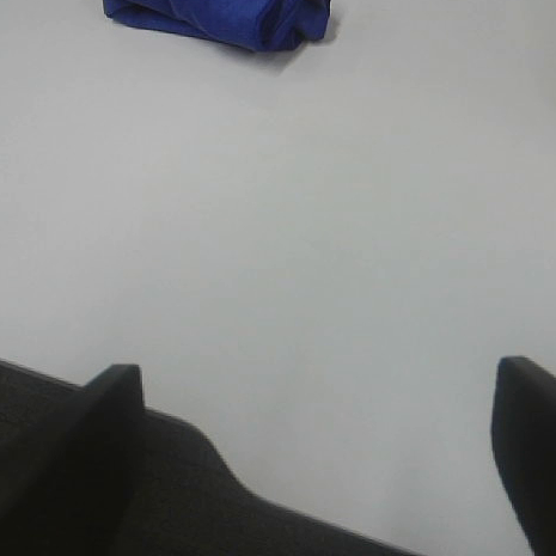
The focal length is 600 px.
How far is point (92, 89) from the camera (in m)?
0.437
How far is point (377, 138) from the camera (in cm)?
41.4
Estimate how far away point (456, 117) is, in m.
0.422
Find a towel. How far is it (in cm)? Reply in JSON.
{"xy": [260, 17], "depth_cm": 39.9}
